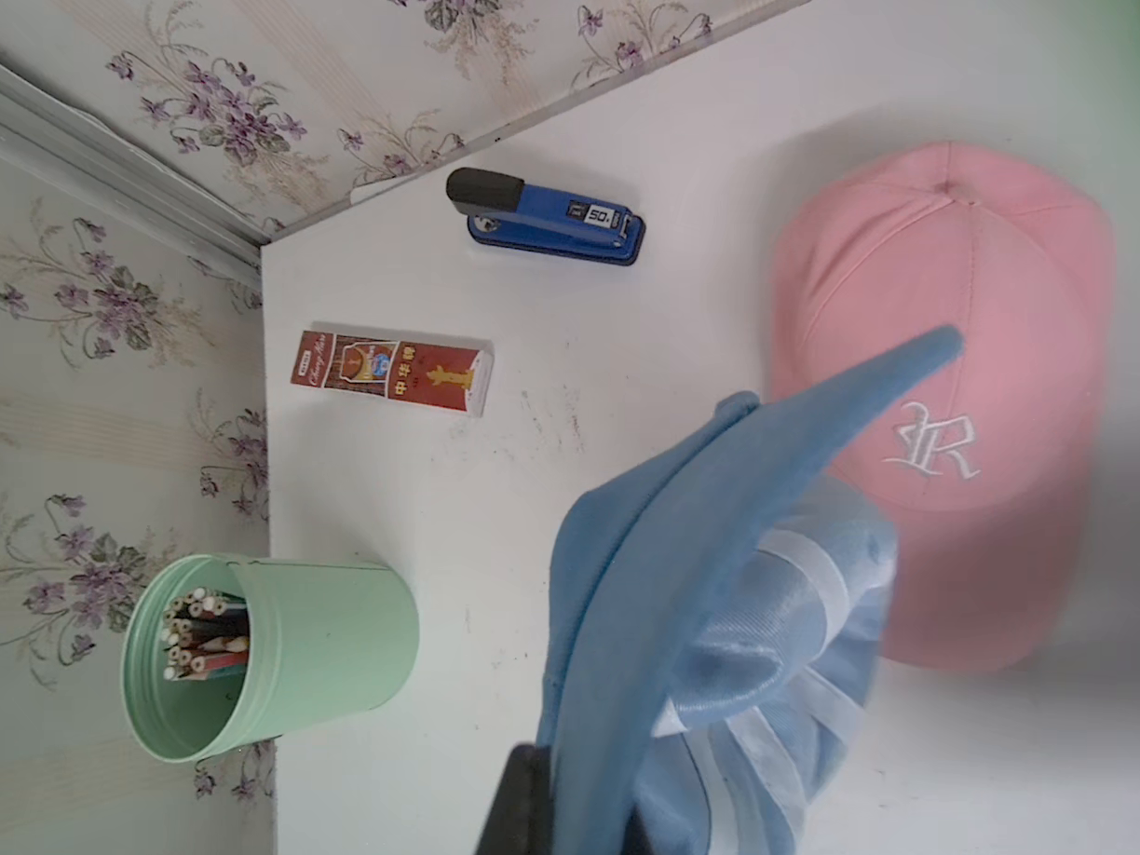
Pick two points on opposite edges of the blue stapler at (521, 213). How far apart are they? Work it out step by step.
Physical size ≈ 14.8 cm
Opposite edges: (451, 200), (642, 238)
Apparent size = √((642 − 451)² + (238 − 200)²) = 195 px
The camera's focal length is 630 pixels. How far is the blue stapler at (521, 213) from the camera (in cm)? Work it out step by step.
Depth = focal length × physical size ÷ apparent size = 630 × 14.8 ÷ 195 = 47.8 cm
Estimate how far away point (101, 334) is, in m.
0.514
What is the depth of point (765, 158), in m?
0.458
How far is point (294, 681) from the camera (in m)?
0.367
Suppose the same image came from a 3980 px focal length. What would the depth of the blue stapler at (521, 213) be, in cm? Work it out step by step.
Depth = focal length × physical size ÷ apparent size = 3980 × 14.8 ÷ 195 = 302.1 cm
